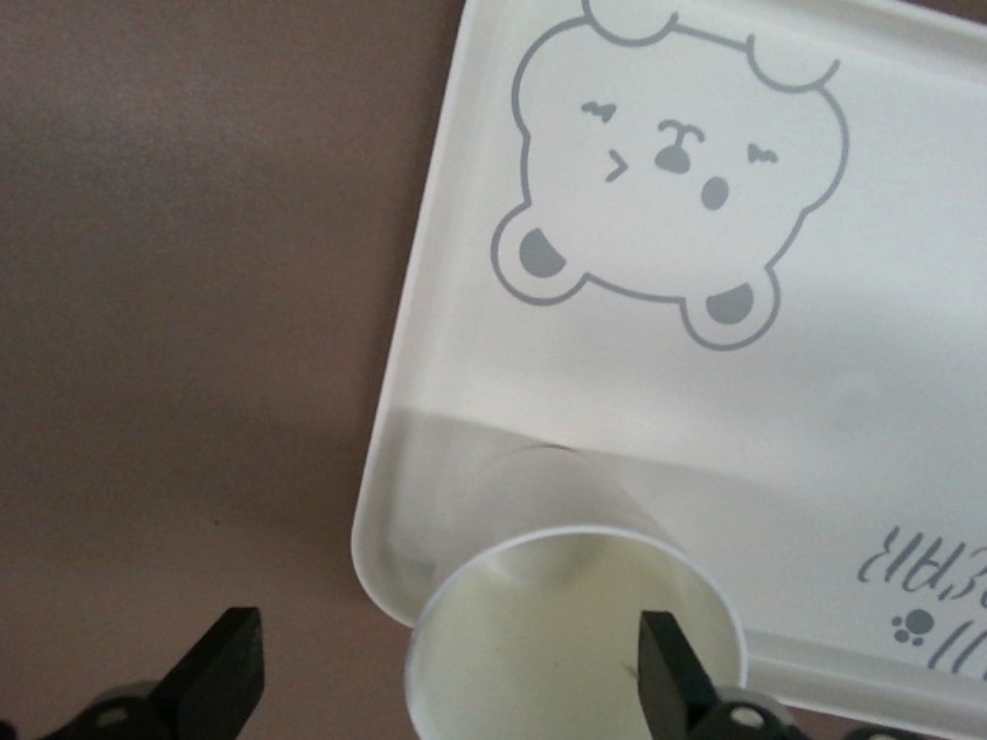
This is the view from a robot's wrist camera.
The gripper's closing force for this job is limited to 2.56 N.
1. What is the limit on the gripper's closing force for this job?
The closing force is limited to 2.56 N.
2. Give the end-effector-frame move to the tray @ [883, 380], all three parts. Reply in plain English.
Go 5.6 in right, 2.6 in up and 2.1 in forward.
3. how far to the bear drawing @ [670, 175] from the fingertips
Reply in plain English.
Looks like 5.9 in.
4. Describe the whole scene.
A white tray with a grey cartoon bear face and some grey lettering lies on a brown surface, appearing upside down from this view. A white cup stands at the tray's corner near the bottom of the picture. Two dark gripper fingers reach in from the bottom edge.
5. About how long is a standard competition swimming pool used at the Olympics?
50 metres
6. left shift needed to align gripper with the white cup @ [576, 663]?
No.
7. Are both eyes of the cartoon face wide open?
No, one eye is winking.
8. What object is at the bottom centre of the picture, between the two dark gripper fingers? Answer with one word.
Cup
